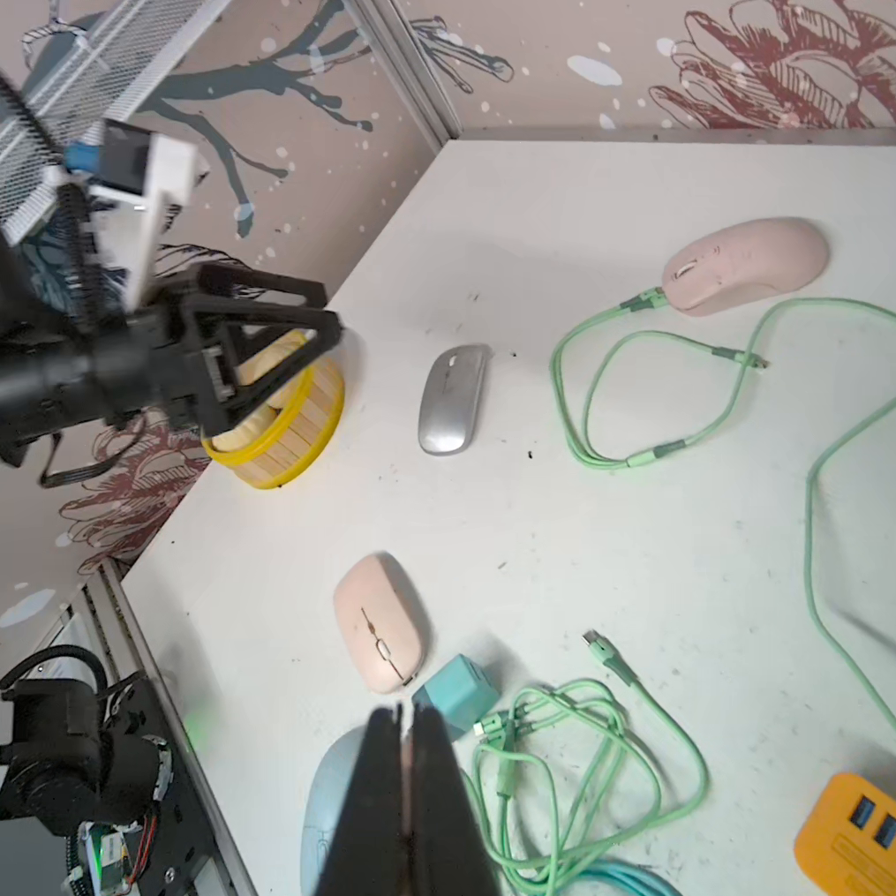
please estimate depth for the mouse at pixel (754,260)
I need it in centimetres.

approximately 43.6 centimetres

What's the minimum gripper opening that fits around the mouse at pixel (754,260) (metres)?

approximately 0.055 metres

